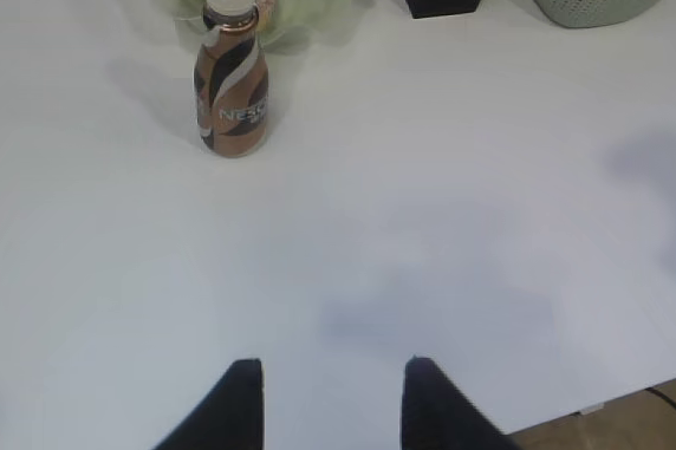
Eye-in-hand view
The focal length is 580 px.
The axial distance from the jaws to the bottle is 33.8 cm.
The lateral move that lines the hand up with the bottle is 7.0 cm to the left.
